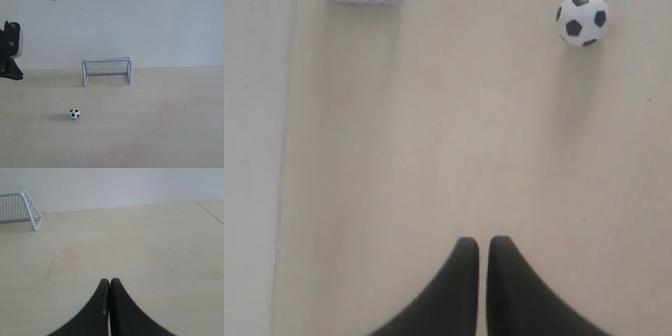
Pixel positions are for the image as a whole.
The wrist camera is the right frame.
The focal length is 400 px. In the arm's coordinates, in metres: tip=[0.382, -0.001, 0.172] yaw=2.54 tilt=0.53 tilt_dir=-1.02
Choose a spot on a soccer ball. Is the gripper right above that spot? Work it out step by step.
Soccer ball: pixel (582, 21)
Spot straight below the gripper: (615, 187)
Error right in the picture ≈ -0.021 m
Error up in the picture ≈ 0.110 m
Picture right, in the arm's axes = (cos(yaw), sin(yaw)) = (cos(2.54), sin(2.54)) = (-0.824, 0.566)
Picture up, in the arm's axes = (-sin(yaw), cos(yaw)) = (-0.566, -0.824)
Move = error right · picture right + error up · picture up = -0.021 · (-0.824, 0.566) + 0.110 · (-0.566, -0.824) = (-0.045, -0.103) m
Goal = tip + move = (0.382, -0.001) + (-0.045, -0.103) = (0.337, -0.104) m
Length of the move = √((-0.045)² + (-0.103)²) = 0.112 m
Lined up (within 0.02 m)? 0.112 ≥ 0.02, so no
